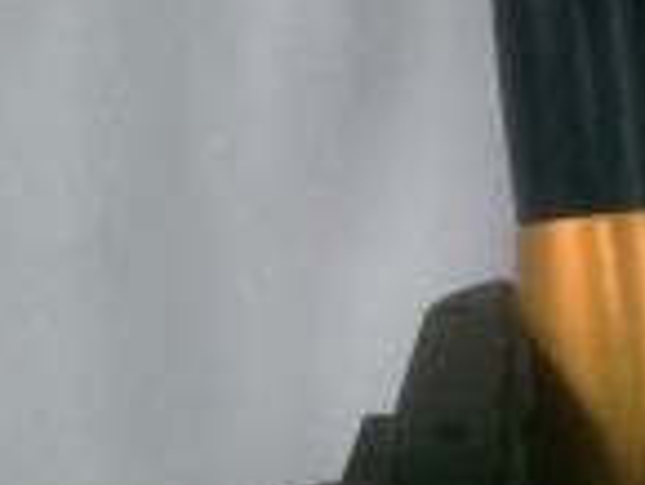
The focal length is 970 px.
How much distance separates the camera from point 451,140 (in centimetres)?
18.4

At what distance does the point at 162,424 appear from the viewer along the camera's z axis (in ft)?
0.585

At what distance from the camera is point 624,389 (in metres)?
0.073

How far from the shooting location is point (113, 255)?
183mm

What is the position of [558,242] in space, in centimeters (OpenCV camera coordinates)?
(1.9, 0.0, 7.5)

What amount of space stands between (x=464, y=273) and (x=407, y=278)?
11mm

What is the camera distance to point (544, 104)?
77 mm

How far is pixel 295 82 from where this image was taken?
0.187m

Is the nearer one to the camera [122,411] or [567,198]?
[567,198]

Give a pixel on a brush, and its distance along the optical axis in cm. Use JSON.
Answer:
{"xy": [589, 55], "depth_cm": 7.5}

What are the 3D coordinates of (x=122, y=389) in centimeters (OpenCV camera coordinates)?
(-3.4, 2.6, 17.9)

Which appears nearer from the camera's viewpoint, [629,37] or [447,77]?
[629,37]

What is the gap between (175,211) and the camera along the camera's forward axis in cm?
18.4

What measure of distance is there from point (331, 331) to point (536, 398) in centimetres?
10.2

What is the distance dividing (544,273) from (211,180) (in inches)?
4.54

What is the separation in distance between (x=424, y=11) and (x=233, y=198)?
5.1 centimetres

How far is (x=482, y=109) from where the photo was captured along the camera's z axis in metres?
0.185
